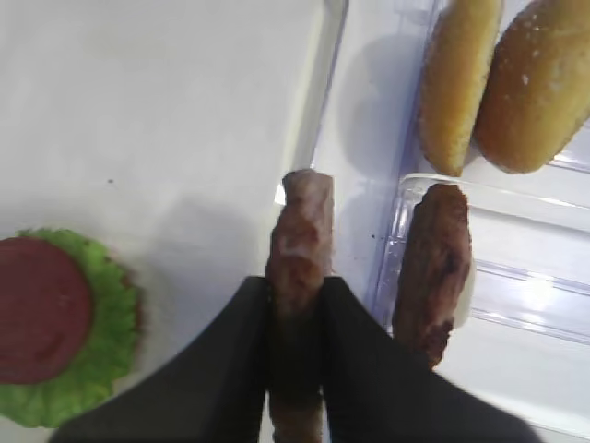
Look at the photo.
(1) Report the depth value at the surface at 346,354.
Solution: 80 mm
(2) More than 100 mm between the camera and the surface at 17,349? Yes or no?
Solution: yes
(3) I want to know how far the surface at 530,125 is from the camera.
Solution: 203 mm
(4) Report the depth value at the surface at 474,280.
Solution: 276 mm
